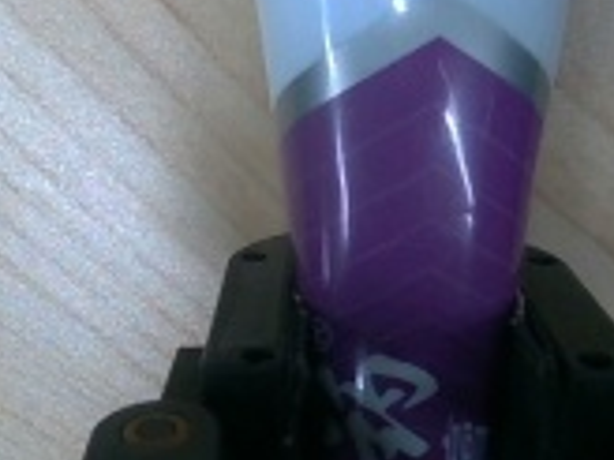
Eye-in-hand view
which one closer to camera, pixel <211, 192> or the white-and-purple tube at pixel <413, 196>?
The nearer to the camera, of pixel <211, 192> and the white-and-purple tube at pixel <413, 196>, is the white-and-purple tube at pixel <413, 196>.
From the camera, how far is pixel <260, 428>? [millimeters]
Seen from the camera, pixel <260, 428> lies at a depth of 74 mm.
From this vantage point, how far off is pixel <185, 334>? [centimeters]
The camera sees pixel <185, 334> at a depth of 11.2 cm.
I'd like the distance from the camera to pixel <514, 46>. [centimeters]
The estimated depth of pixel <514, 46> from the camera is 7.2 cm.
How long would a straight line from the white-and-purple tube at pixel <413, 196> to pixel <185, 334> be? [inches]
As the crow flies, the white-and-purple tube at pixel <413, 196> to pixel <185, 334> is 1.9 in.
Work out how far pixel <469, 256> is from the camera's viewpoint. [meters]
The camera is separated from pixel <469, 256> by 0.076 m.
